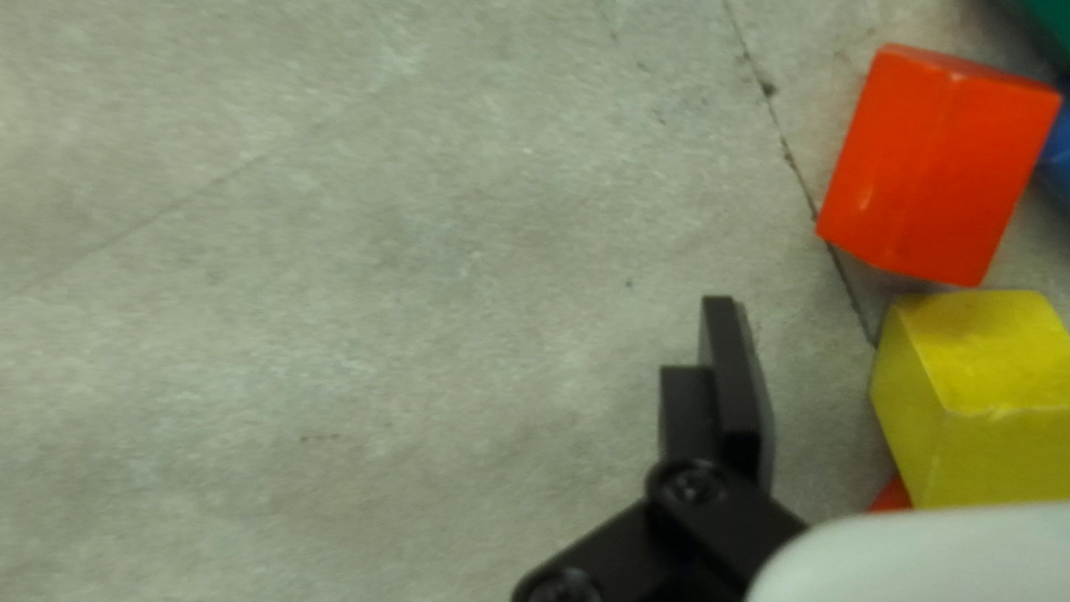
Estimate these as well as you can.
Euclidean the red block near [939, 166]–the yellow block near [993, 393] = 2 inches
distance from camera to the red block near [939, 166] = 7 inches
